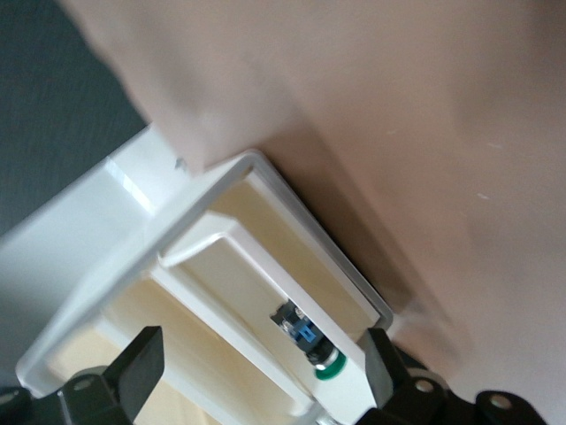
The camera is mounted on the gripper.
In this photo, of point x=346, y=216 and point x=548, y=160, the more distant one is point x=346, y=216.
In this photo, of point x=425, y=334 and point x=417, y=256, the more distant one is point x=425, y=334.
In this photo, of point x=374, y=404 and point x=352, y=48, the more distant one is point x=374, y=404.
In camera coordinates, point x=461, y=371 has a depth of 40.4 centimeters.
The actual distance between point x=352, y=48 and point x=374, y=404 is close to 38.1 centimeters.
